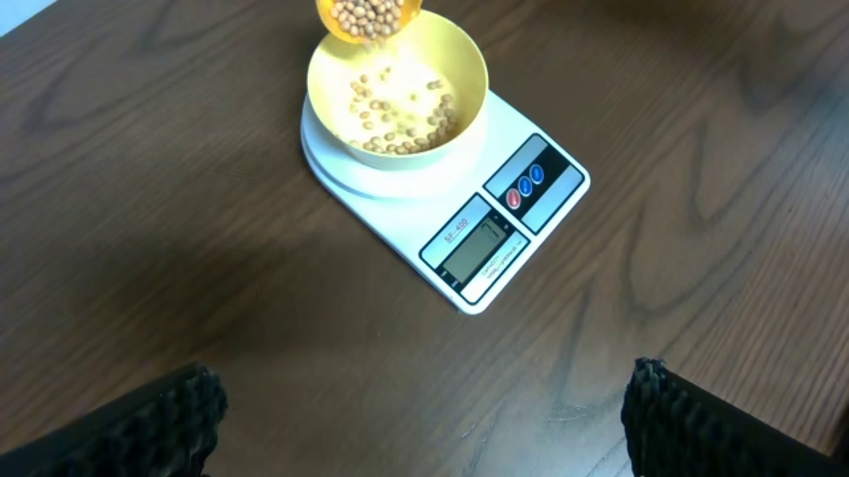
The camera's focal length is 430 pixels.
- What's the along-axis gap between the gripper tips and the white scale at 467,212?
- 22.7 cm
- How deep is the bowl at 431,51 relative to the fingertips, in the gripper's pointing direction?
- 27.9 cm
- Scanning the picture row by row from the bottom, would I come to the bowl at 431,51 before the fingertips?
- No
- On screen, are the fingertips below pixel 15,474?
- No
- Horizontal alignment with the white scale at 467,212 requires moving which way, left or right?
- Right
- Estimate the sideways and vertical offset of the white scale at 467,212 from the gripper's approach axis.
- Right by 2.9 cm, down by 5.2 cm
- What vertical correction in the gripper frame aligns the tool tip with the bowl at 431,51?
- Up by 5.7 cm
